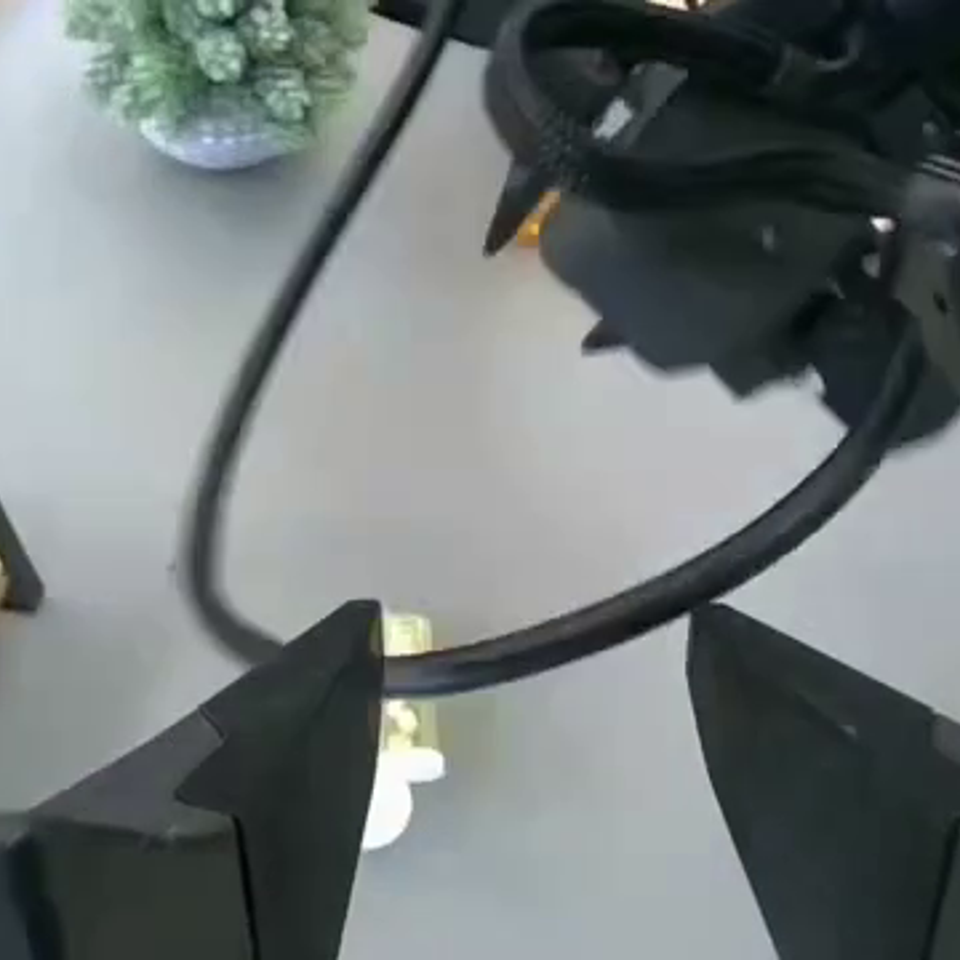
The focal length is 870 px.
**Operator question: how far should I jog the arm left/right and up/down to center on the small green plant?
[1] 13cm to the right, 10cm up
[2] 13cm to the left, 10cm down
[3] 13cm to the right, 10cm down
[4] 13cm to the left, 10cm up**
[4]

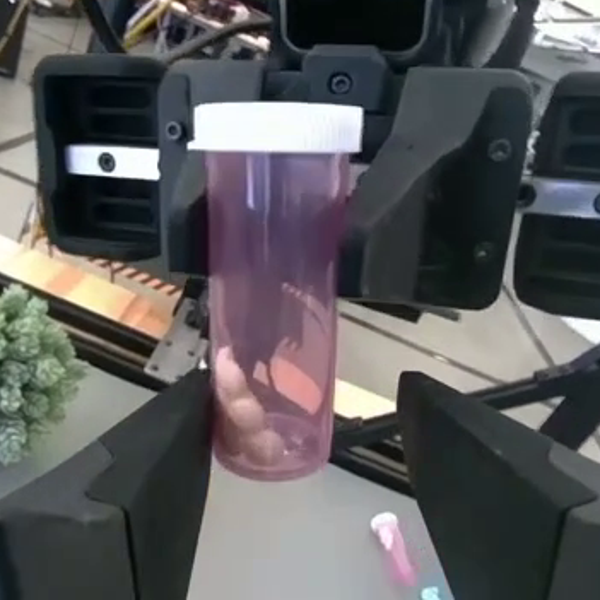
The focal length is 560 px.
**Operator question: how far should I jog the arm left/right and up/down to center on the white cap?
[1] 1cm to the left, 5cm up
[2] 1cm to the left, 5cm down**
[1]

